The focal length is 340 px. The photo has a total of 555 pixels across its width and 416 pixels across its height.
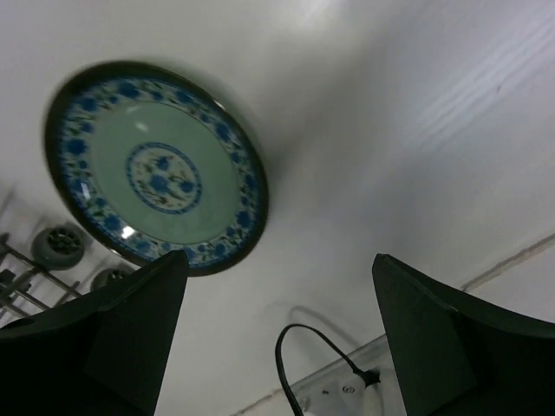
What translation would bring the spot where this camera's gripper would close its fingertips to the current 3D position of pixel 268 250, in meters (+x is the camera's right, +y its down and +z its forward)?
(-0.008, 0.006, 0.098)

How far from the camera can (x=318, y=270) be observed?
9.77 inches

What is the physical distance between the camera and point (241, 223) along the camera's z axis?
230mm

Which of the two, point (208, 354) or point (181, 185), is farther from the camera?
point (208, 354)

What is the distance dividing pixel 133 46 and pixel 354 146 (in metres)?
0.14

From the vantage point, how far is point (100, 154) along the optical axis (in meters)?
0.23

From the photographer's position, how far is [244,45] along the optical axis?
17.6 cm

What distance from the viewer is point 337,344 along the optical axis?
28.8 cm

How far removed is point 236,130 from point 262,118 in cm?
1.6

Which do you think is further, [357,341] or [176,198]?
[357,341]

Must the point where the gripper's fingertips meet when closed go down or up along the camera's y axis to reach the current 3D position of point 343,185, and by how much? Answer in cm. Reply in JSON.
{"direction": "up", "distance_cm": 3.8}

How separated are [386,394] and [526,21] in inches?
9.68

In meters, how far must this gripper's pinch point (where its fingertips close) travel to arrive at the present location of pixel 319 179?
0.08

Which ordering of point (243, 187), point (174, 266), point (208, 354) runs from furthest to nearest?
1. point (208, 354)
2. point (243, 187)
3. point (174, 266)

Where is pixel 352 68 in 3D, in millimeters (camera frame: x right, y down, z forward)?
(35, -73, 172)

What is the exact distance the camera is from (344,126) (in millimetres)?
189

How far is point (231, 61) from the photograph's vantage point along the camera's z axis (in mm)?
182

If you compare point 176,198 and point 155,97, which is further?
point 176,198

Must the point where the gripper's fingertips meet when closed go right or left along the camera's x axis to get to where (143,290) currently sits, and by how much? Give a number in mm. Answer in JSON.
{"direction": "left", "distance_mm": 40}

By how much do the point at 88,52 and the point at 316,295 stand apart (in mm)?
218

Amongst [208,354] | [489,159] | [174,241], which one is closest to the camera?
[489,159]

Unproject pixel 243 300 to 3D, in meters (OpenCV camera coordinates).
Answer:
(-0.033, 0.073, 0.281)

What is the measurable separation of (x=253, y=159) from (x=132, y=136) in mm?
82

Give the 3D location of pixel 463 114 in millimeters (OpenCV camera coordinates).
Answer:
(92, -50, 173)

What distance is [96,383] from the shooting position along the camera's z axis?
78 millimetres

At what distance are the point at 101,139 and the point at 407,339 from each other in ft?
0.70

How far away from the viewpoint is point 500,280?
0.22 metres
